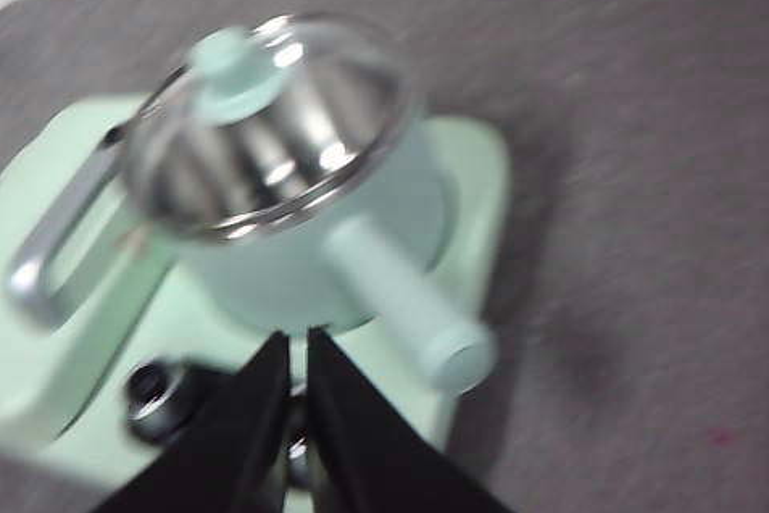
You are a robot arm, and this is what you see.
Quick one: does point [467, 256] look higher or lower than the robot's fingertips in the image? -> In the image, point [467, 256] appears higher than the robot's fingertips.
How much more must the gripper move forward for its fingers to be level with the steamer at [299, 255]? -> 18.2 centimetres from the fingertips.
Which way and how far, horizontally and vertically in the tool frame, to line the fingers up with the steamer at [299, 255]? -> The gripper should go 0.1 centimetres to the right and 7.5 centimetres down.
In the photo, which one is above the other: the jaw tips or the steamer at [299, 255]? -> In the photo, the steamer at [299, 255] is above the jaw tips.
